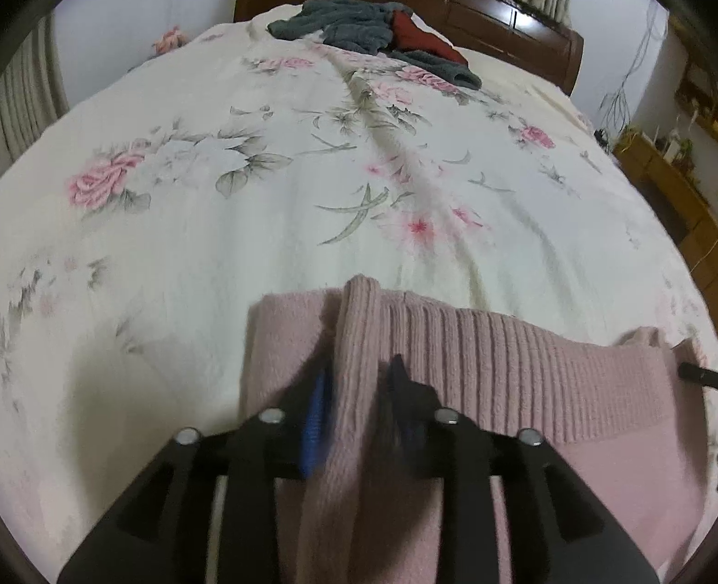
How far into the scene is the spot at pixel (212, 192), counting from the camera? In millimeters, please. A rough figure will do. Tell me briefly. Approximately 183 millimeters.
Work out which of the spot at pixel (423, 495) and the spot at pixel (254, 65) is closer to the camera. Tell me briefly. The spot at pixel (423, 495), it seems.
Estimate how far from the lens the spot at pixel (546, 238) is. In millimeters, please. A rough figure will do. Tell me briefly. Close to 243 millimeters.
